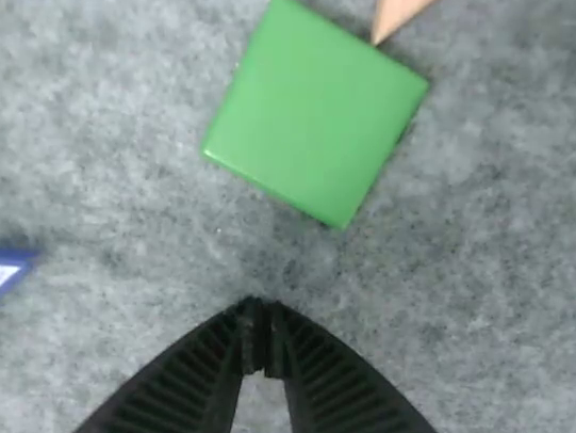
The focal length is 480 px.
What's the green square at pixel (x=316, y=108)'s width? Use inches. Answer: 1.4 inches
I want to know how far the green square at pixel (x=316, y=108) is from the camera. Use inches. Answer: Depth: 3.8 inches.
